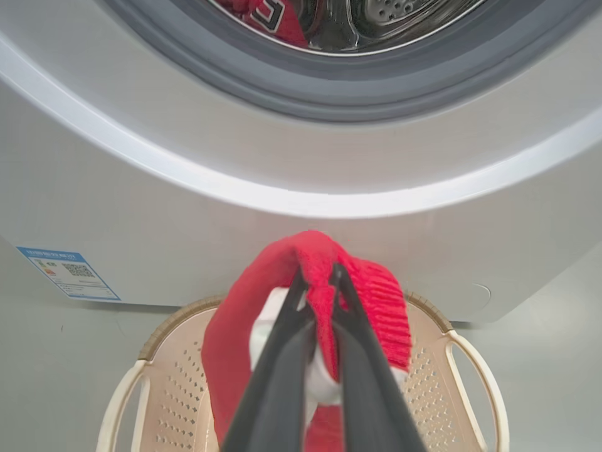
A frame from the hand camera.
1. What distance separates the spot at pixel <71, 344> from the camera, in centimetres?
37.6 centimetres
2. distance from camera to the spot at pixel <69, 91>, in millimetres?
191 millimetres
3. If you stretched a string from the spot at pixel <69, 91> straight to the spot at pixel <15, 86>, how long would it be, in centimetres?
2.6 centimetres
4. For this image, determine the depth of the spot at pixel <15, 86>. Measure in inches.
6.9 inches
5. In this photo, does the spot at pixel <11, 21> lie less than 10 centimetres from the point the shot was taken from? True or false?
False
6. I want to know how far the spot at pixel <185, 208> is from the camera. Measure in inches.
9.6 inches
